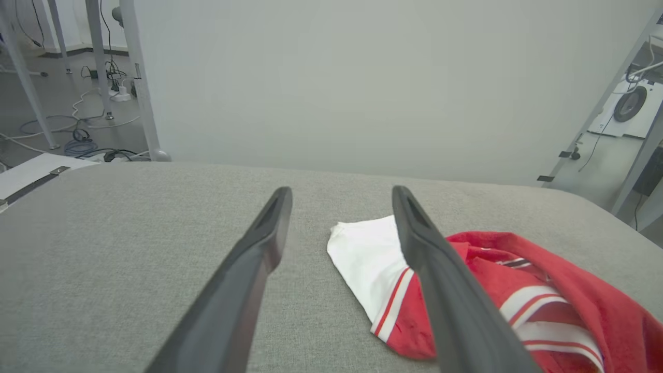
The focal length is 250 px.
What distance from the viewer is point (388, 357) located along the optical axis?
209mm

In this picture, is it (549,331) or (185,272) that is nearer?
(549,331)

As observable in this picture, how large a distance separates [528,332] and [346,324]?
149 millimetres

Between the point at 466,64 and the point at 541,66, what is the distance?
207 mm

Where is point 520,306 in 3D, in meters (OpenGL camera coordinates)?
(0.149, -0.101, -0.191)

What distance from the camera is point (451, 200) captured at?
0.439 metres

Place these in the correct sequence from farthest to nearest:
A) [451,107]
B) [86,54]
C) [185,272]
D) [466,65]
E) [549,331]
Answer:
[86,54]
[451,107]
[466,65]
[185,272]
[549,331]

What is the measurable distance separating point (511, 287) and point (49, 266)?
0.420m

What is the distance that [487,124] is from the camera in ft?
2.254

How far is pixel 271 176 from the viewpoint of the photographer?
16.53 inches

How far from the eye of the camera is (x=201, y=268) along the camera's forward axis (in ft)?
0.817

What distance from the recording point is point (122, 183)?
1.153 ft

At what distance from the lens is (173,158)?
2.197 feet

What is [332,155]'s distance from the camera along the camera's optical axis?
69.9 centimetres

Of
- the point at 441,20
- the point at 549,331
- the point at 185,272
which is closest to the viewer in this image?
the point at 549,331

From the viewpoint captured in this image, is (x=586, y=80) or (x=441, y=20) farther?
(x=586, y=80)

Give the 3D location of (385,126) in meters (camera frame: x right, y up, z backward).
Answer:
(0.146, 0.134, -0.665)

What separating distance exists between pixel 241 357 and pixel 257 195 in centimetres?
31.2

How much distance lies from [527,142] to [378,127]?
46.4cm

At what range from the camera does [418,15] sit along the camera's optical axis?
53.2cm

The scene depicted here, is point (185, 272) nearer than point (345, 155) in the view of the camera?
Yes

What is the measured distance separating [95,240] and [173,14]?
1.523 ft

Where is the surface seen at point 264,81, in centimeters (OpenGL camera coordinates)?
(-15.0, 22.2, -58.0)
